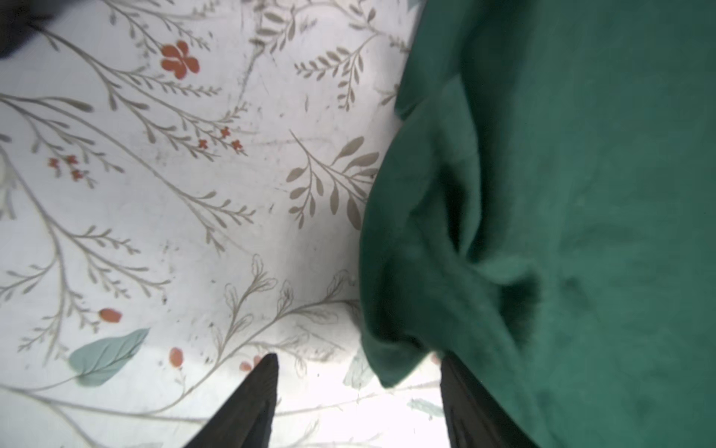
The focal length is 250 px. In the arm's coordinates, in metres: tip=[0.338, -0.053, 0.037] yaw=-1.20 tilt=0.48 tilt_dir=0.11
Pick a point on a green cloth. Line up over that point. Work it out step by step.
Green cloth: pixel (578, 220)
Spot straight below the gripper: (349, 340)
Error right in the image ≈ 0.105 m
Error up in the image ≈ 0.054 m
Image right, in the arm's axes = (cos(yaw), sin(yaw)) = (cos(-1.20), sin(-1.20)) = (0.362, -0.932)
Image up, in the arm's axes = (-sin(yaw), cos(yaw)) = (0.932, 0.362)
Move = error right × image right + error up × image up = 0.105 × (0.362, -0.932) + 0.054 × (0.932, 0.362) = (0.088, -0.078) m
New position = tip + move = (0.338, -0.053) + (0.088, -0.078) = (0.426, -0.131) m
Length of the move = √(0.088² + (-0.078)²) = 0.118 m
Already lined up (within 0.02 m)? 0.118 ≥ 0.02, so no
